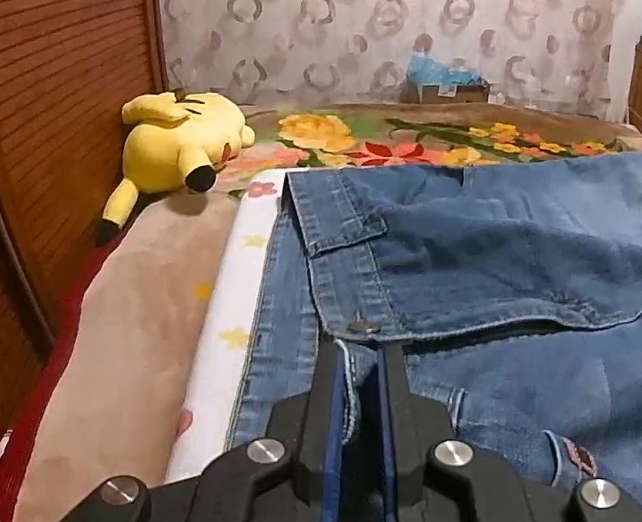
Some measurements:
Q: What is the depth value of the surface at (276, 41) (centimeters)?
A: 199.0
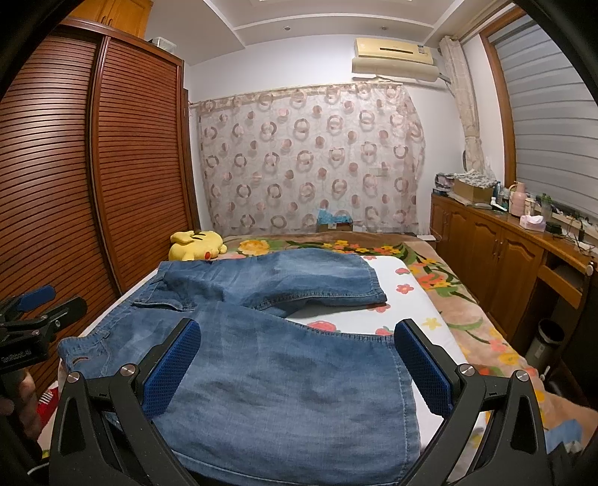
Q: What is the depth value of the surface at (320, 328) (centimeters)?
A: 34.0
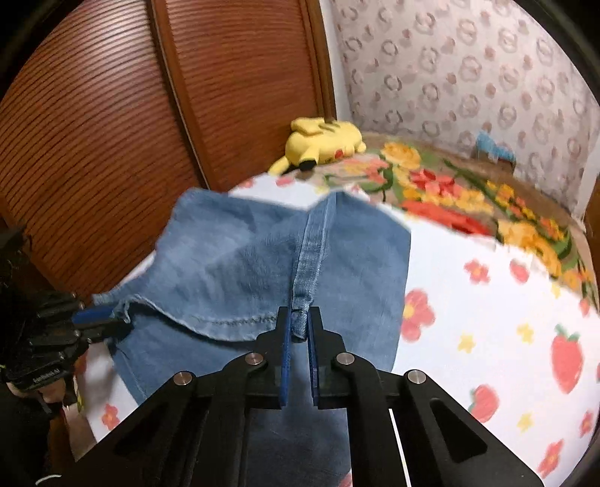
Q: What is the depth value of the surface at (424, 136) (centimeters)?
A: 156.5
